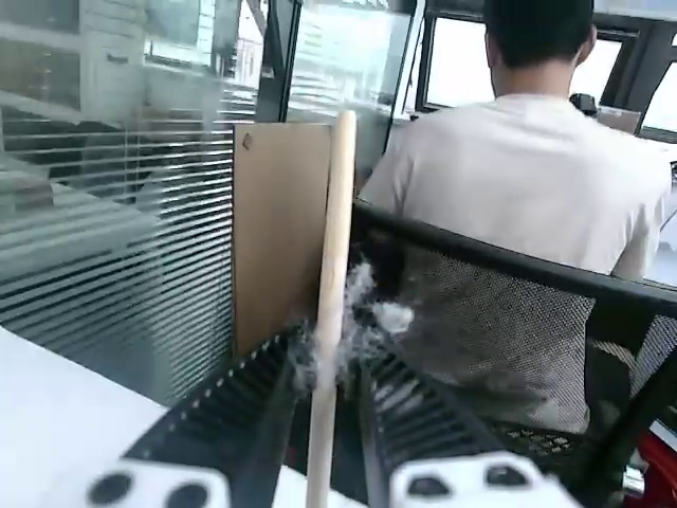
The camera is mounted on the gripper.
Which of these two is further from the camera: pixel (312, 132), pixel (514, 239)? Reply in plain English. In this photo, of pixel (312, 132) and pixel (514, 239), the more distant one is pixel (312, 132).
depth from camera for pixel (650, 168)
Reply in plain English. The distance between the lens and pixel (650, 168) is 68.0 cm.
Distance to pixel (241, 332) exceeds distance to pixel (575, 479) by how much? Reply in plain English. Pixel (241, 332) is farther from the camera than pixel (575, 479) by 56.2 cm.
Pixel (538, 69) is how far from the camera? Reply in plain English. Pixel (538, 69) sits 73.1 cm from the camera.
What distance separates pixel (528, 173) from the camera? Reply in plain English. From where the picture was taken, pixel (528, 173) is about 68.3 cm away.
